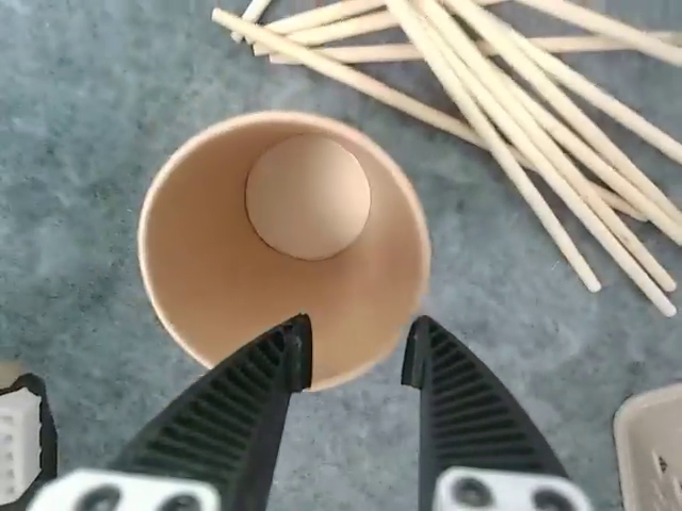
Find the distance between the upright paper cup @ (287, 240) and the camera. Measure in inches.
about 8.7 in

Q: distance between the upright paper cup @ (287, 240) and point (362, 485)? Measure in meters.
about 0.145 m

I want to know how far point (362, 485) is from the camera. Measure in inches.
about 10.4 in

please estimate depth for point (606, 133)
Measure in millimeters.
about 205 mm

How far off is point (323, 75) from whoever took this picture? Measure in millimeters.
about 203 mm

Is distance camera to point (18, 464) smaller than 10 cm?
no

